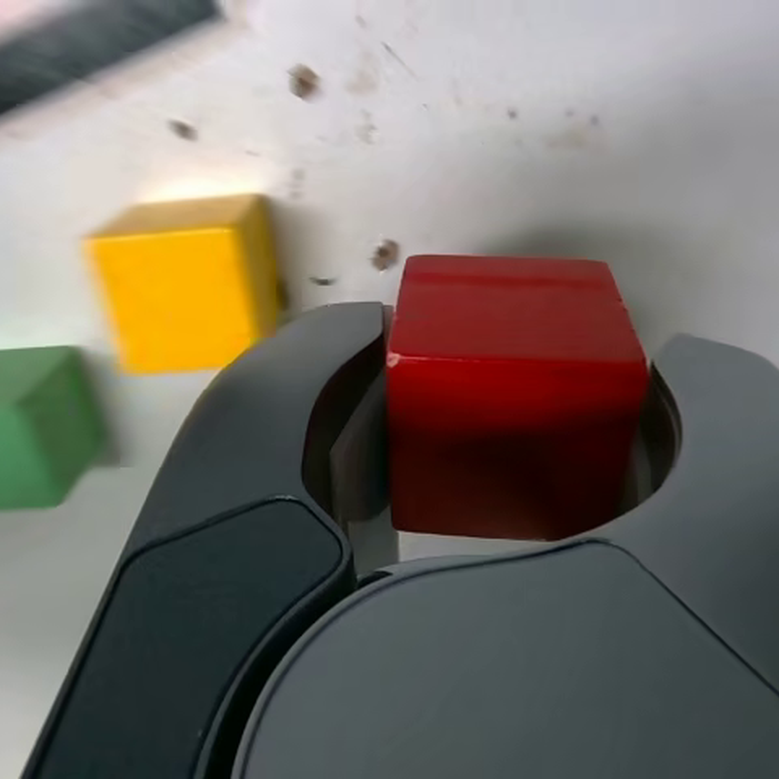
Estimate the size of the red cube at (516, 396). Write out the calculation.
True span ≈ 5.1 cm
Endpoints: (513, 537), (520, 258)
Apparent span = √((520 − 513)² + (537 − 258)²) = 279 px
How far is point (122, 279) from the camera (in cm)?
16.9
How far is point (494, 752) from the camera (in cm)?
4.9
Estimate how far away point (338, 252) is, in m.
0.20
